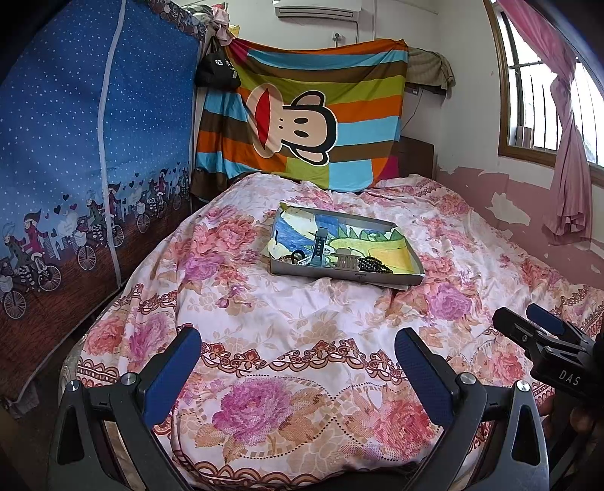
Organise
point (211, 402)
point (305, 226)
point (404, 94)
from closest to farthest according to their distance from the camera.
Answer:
point (211, 402)
point (305, 226)
point (404, 94)

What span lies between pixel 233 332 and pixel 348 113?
1769 millimetres

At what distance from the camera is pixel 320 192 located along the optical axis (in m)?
0.929

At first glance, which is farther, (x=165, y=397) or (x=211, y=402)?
(x=211, y=402)

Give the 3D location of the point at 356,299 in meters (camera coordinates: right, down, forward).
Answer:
(0.113, 0.070, 0.436)

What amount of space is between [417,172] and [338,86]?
0.987m

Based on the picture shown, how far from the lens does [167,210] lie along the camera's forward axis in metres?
1.100

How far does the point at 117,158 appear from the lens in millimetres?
630

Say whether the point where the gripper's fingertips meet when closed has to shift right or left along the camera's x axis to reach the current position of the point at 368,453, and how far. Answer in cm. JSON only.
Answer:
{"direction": "right", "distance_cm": 5.9}

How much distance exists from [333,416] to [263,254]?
0.384 meters

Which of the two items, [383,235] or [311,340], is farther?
[383,235]

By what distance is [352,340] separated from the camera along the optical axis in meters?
0.278

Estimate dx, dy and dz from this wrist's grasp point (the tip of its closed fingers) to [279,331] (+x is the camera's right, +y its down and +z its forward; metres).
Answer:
(-0.028, 0.064, 0.198)

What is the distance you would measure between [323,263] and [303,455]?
14.51 inches

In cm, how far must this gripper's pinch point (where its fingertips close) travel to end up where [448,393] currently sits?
9.1

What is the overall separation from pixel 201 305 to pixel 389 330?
0.983 feet

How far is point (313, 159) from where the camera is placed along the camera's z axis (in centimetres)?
146.6

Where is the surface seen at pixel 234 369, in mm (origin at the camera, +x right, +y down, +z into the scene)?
(-79, 133, 261)

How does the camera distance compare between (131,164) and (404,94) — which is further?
(404,94)

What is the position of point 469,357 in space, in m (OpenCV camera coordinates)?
(0.264, 0.145, 0.266)

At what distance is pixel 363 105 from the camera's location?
1448mm

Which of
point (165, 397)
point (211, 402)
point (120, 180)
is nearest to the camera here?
point (165, 397)

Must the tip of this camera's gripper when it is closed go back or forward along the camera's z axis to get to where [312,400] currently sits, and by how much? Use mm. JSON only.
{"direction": "forward", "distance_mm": 66}

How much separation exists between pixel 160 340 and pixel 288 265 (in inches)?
10.77

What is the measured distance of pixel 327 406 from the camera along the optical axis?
0.185 m

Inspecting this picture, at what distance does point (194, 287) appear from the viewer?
36.6 centimetres

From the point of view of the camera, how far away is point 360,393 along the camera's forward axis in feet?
0.681
